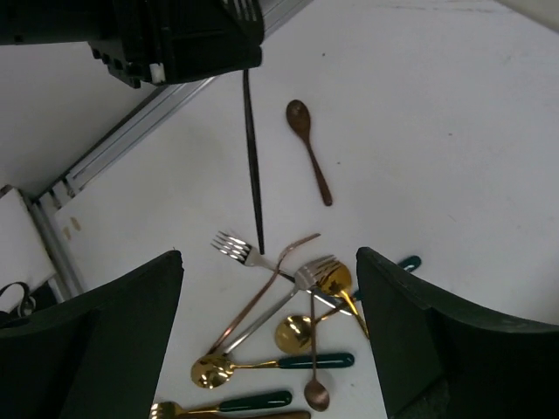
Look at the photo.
Would the fork at column 230, row 244 remain out of reach after the fingertips travel 10 cm straight toward it?
1) Yes
2) No
1) Yes
Which side of the dark brown wooden spoon at column 298, row 113 are the gripper jaws on in the image, right or left?
1) left
2) right
1) left
which way does the fork at column 230, row 244 move in the image to get to the dark brown wooden spoon at column 298, row 113, up or down?
1) up
2) down
1) up
Advancing 60 cm: do the gripper fingertips stop short of the dark brown wooden spoon at column 298, row 113?
1) No
2) Yes
1) No
